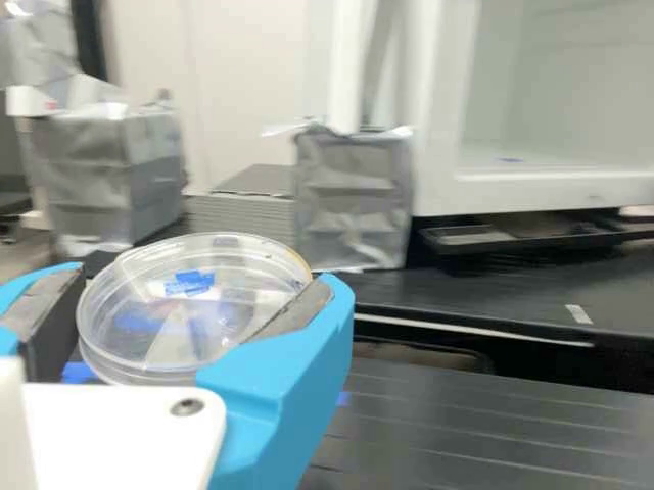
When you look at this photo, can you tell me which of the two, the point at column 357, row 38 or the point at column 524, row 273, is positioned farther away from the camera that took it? The point at column 524, row 273
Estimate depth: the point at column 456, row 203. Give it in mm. Roughly 400 mm
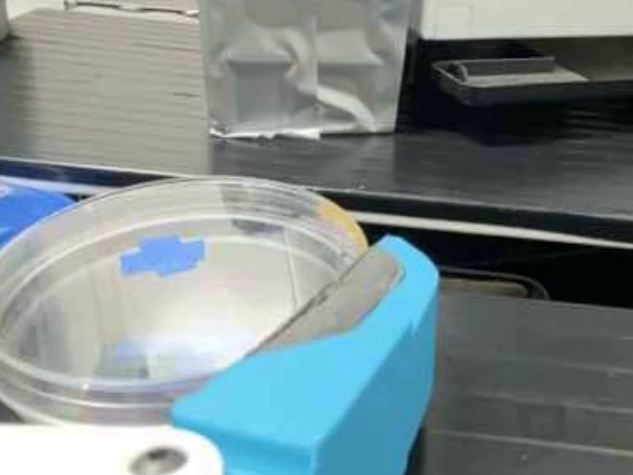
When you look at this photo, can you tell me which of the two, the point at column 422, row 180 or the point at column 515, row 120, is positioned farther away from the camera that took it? The point at column 515, row 120
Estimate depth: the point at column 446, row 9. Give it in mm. Roughly 356 mm
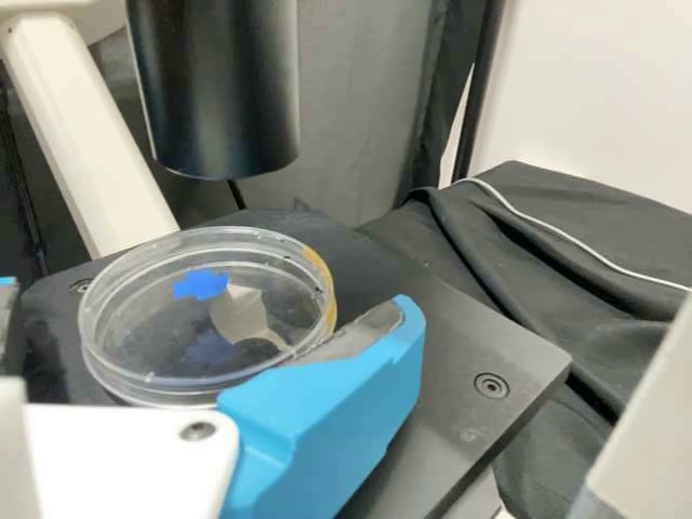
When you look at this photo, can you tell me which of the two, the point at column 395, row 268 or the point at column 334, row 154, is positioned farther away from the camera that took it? The point at column 334, row 154
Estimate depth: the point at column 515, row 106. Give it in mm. Roughly 903 mm
